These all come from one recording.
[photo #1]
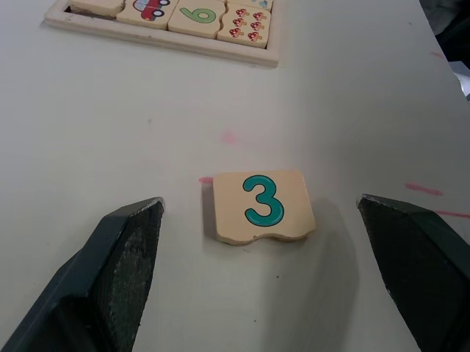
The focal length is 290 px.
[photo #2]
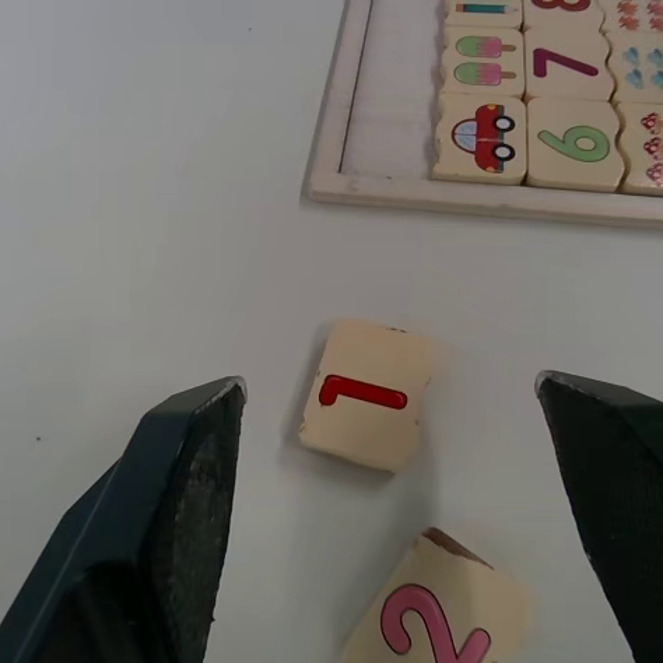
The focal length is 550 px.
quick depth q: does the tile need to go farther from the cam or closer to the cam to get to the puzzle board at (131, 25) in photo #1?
farther
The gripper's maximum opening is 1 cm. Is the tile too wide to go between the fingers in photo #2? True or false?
true
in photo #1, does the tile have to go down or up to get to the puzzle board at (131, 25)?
up
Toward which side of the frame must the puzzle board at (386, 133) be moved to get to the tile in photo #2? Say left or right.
right
